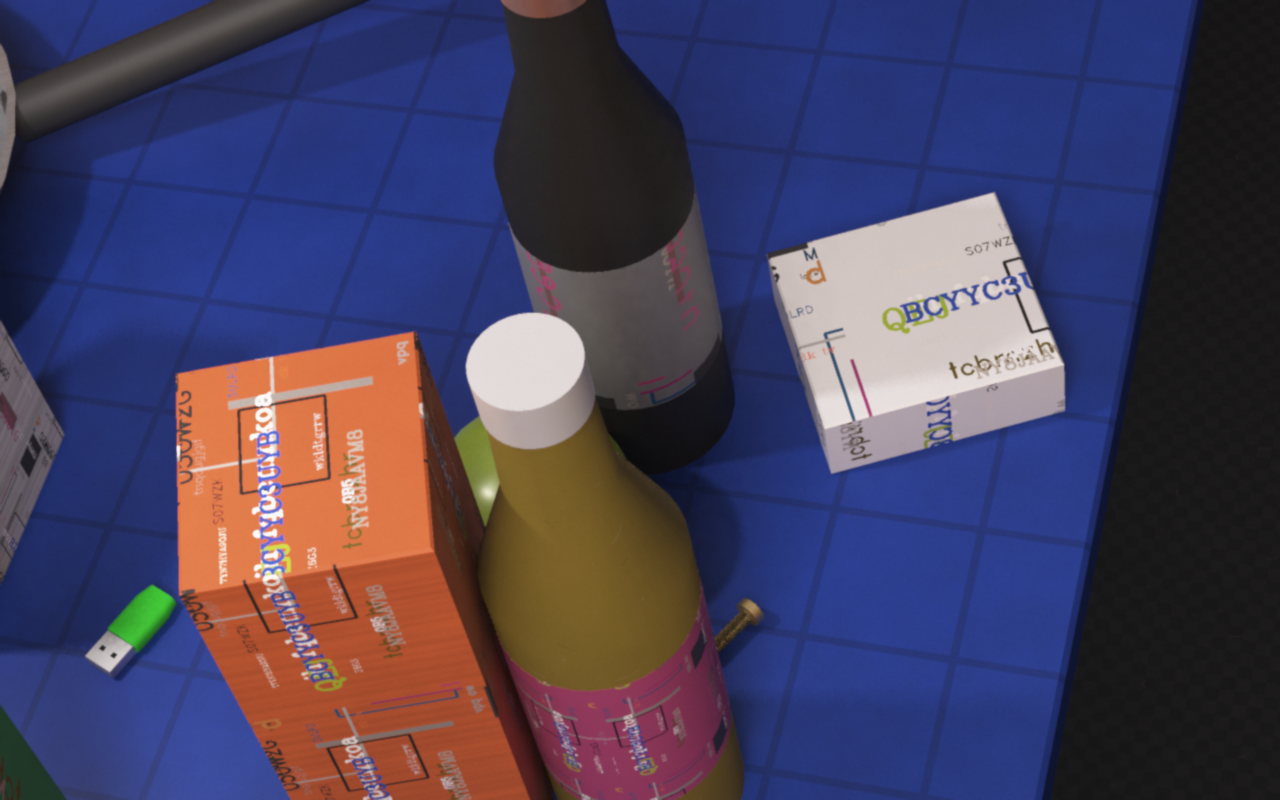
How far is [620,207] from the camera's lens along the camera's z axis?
0.81 meters

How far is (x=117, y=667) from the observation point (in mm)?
907

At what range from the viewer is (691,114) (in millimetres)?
1018

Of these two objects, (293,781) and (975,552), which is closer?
(293,781)

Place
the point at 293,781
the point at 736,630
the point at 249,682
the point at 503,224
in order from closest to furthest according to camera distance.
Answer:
the point at 249,682 < the point at 293,781 < the point at 736,630 < the point at 503,224

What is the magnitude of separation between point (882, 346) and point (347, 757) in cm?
25.1

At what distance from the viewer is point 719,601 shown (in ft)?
2.93

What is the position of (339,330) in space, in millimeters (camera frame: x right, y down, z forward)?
(-109, -25, 982)

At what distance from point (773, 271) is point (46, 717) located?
0.29 m

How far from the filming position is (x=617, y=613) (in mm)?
726

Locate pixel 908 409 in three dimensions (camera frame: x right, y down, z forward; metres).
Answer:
(0.089, 0.003, 0.896)

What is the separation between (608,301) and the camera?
33.30 inches

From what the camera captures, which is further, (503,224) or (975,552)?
(503,224)

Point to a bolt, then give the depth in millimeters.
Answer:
(739, 622), 881 millimeters

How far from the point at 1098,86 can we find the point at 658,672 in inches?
13.86

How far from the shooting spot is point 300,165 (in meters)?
1.03

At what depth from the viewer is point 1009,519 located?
2.942 feet

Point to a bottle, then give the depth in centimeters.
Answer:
(594,586), 71.9 centimeters
